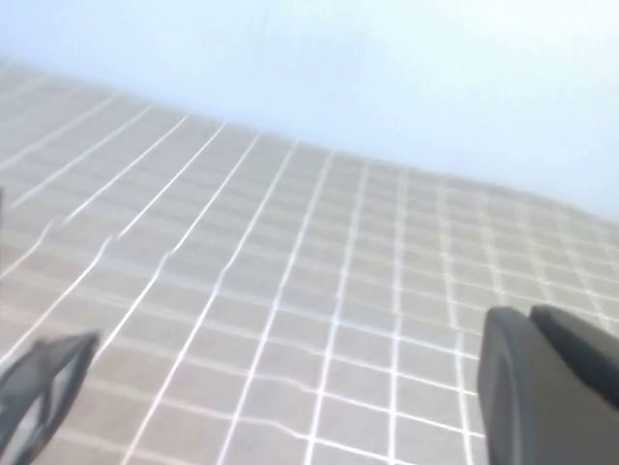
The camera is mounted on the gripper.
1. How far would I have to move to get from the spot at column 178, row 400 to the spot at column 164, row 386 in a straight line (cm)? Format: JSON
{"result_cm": 1.5}
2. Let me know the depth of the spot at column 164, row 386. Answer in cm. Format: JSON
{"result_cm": 36.7}
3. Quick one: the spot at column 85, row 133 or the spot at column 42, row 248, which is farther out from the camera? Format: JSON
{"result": "spot at column 85, row 133"}
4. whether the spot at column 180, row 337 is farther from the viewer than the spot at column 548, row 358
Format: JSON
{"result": true}
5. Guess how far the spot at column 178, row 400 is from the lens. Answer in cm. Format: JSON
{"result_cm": 35.9}
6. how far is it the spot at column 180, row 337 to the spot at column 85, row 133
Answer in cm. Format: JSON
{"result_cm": 35.8}
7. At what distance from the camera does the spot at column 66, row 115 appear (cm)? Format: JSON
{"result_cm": 69.7}
